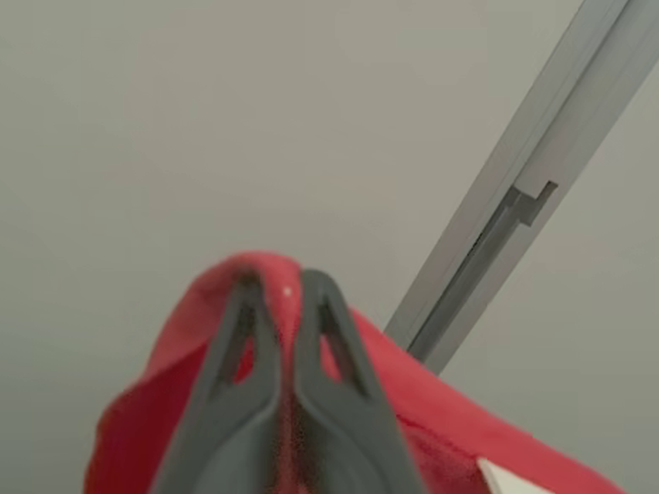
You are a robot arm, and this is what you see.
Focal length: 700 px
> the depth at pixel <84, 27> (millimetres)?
Roughly 384 mm.
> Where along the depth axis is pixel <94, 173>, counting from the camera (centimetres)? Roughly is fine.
42 cm from the camera.
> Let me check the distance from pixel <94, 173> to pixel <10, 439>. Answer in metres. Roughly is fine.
Just about 0.22 m.
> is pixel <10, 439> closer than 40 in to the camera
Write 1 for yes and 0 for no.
1
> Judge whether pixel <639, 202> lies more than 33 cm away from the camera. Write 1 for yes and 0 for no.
1
